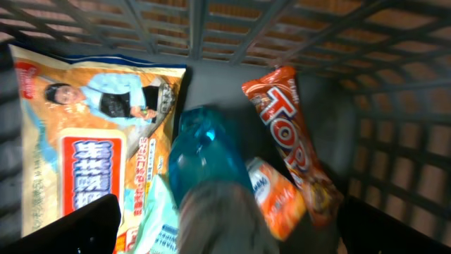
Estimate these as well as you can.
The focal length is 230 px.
Which way should you move, and how far in each direction, so you point directly at the red label at (27, 70)?
(A) left 5.9 inches and down 1.4 inches (B) left 5.9 inches and up 1.4 inches (C) right 5.9 inches and down 1.4 inches (D) right 5.9 inches and up 1.4 inches
(B) left 5.9 inches and up 1.4 inches
Which way should you move, and how far in each direction, so you point directly at the snack bag at (270, 91)?
(A) right 1.6 inches and up 0.3 inches (B) left 1.6 inches and up 0.3 inches
(A) right 1.6 inches and up 0.3 inches
Measured only along the gripper's pointing direction, how far away from the fingertips is the red label at (27, 70)?
(A) 7.4 inches (B) 25.0 inches (C) 4.0 inches (D) 13.6 inches
(C) 4.0 inches
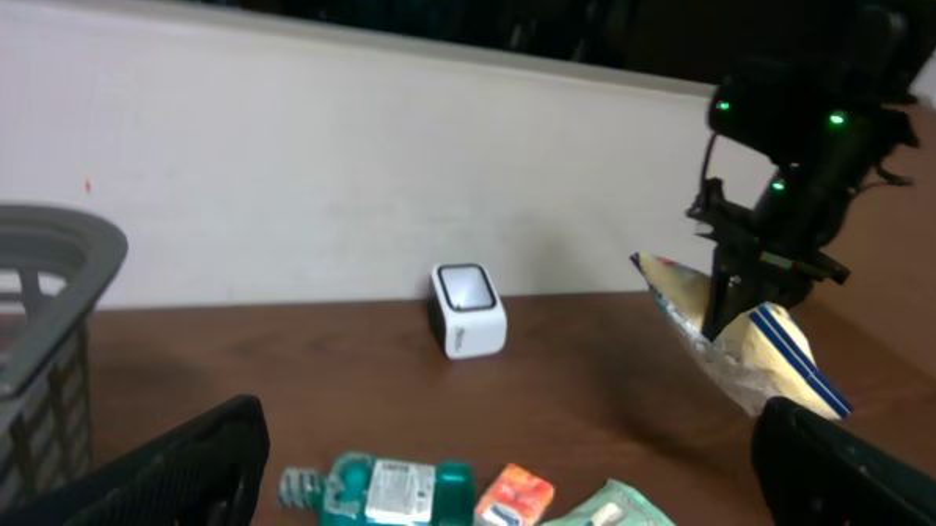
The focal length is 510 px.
Which way should you move, and how far in each direction, so you point directly at the orange packet at (519, 496)?
(A) right 0.5 inches and up 14.1 inches (B) right 0.5 inches and down 14.1 inches
(B) right 0.5 inches and down 14.1 inches
Measured only along the gripper's pointing direction, how far away from the fingertips is the orange packet at (519, 496)?
(A) 16.8 inches (B) 3.8 inches (C) 10.2 inches (D) 6.2 inches
(C) 10.2 inches
